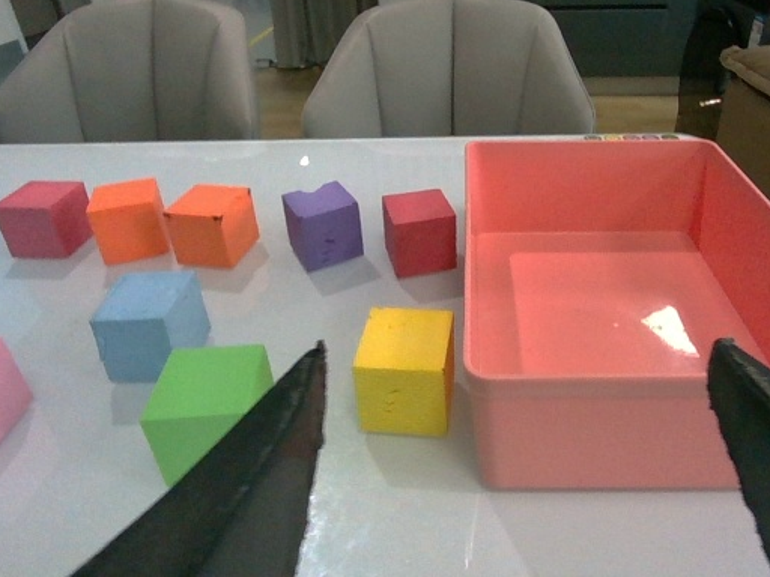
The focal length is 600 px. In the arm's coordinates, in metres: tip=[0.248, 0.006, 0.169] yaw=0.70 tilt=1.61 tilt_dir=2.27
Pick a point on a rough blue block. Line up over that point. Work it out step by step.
Rough blue block: pixel (152, 313)
Going straight down, the gripper lands: below the image
Offset right in the image ≈ -0.226 m
Offset up in the image ≈ 0.273 m
Image right, in the arm's axes = (cos(yaw), sin(yaw)) = (cos(0.70), sin(0.70)) = (0.765, 0.644)
Image up, in the arm's axes = (-sin(yaw), cos(yaw)) = (-0.644, 0.765)
Move = offset right * image right + offset up * image up = -0.226 * (0.765, 0.644) + 0.273 * (-0.644, 0.765) = (-0.349, 0.063) m
Goal = tip + move = (0.248, 0.006) + (-0.349, 0.063) = (-0.101, 0.069) m
Length of the move = sqrt((-0.349)^2 + 0.063^2) = 0.355 m
Lined up already (within 0.02 m)? 0.355 >= 0.02, so no
